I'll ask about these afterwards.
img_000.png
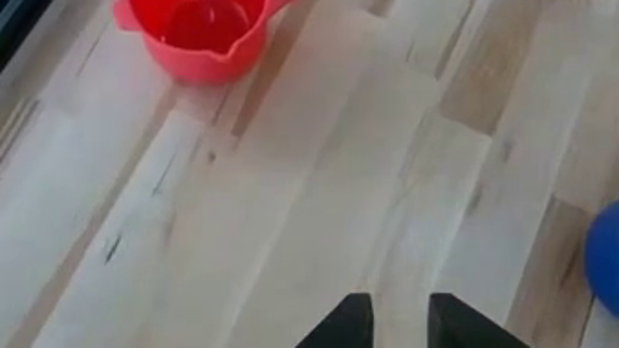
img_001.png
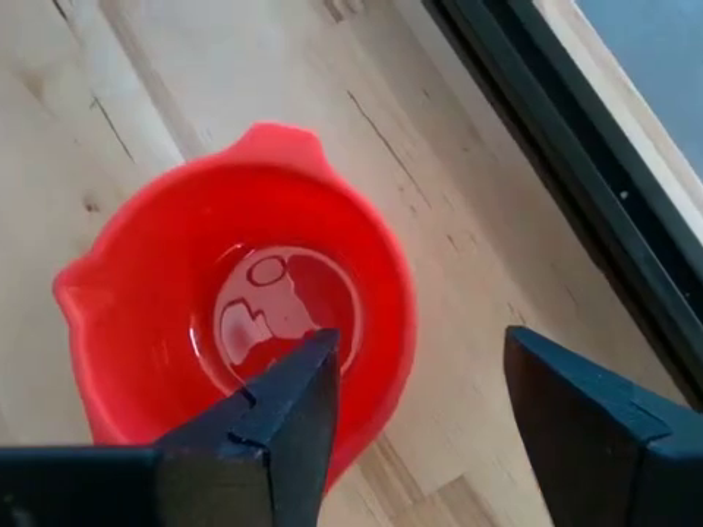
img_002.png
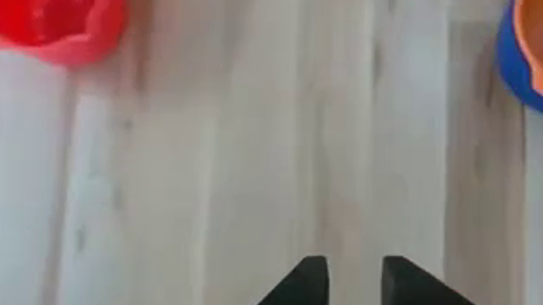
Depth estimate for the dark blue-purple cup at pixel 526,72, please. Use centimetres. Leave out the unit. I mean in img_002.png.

27.2

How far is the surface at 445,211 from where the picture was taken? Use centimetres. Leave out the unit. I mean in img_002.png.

31.5

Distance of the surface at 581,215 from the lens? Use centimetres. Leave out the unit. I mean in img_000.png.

34.5

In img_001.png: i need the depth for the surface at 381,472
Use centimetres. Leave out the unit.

14.4

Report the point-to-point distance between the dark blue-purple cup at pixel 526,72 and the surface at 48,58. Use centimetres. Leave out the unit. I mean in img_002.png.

25.9

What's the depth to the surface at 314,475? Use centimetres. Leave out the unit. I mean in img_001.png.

8.0

